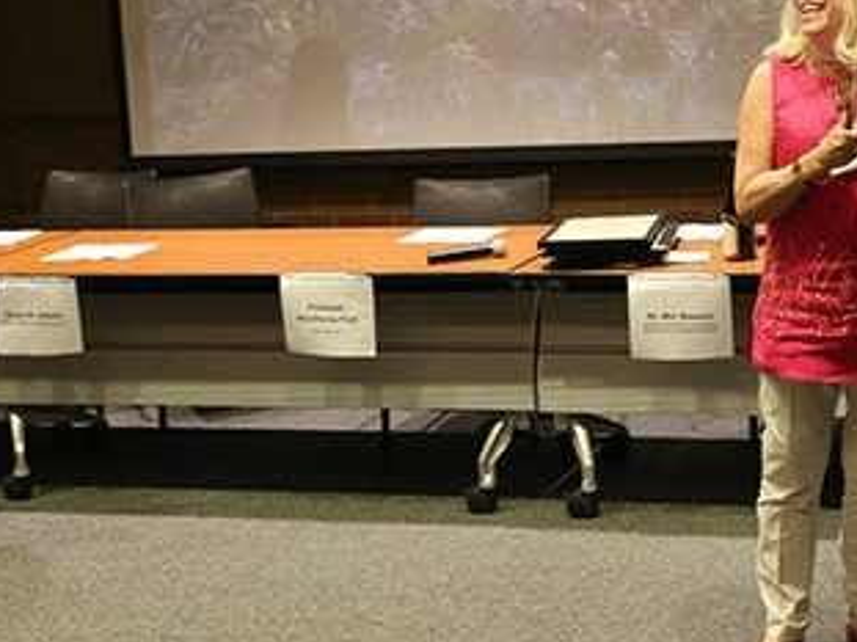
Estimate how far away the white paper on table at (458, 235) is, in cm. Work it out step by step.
Edge pixels: (402, 236), (501, 234)
Actual size ≈ 28.4 cm
Size in the image = √((501 − 402)² + (236 − 234)²) = 99 px
Focal length ≈ 1790 px
Distance = focal length × actual size / size in the image = 1790 × 28.4 / 99 = 513.5 cm
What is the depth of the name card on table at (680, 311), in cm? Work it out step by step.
Edge pixels: (627, 316), (732, 316)
Actual size ≈ 25.0 cm
Size in the image = 732 − 627 = 105 px
Distance = focal length × actual size / size in the image = 1790 × 25.0 / 105 = 426.2 cm
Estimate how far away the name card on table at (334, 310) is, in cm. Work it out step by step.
Edge pixels: (281, 315), (376, 315)
Actual size ≈ 24.1 cm
Size in the image = 376 − 281 = 95 px
Distance = focal length × actual size / size in the image = 1790 × 24.1 / 95 = 454.1 cm
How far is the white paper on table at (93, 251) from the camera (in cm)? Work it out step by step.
Edge pixels: (50, 254), (151, 251)
Actual size ≈ 29.3 cm
Size in the image = √((151 − 50)² + (254 − 251)²) = 101 px
Distance = focal length × actual size / size in the image = 1790 × 29.3 / 101 = 519.3 cm
